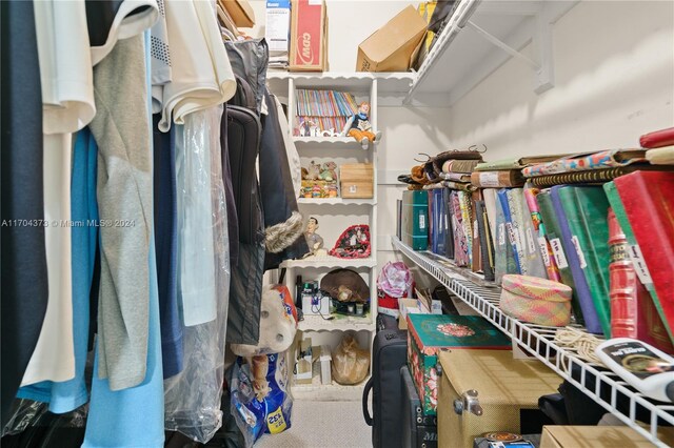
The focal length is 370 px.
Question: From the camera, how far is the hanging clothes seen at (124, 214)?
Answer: Somewhere near 0.635m.

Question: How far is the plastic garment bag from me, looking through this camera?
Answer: Roughly 0.925m.

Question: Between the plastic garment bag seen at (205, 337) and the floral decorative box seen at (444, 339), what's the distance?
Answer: They're about 0.698m apart.

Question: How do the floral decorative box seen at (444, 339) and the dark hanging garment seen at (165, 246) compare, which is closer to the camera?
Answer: The dark hanging garment is nearer the lens.

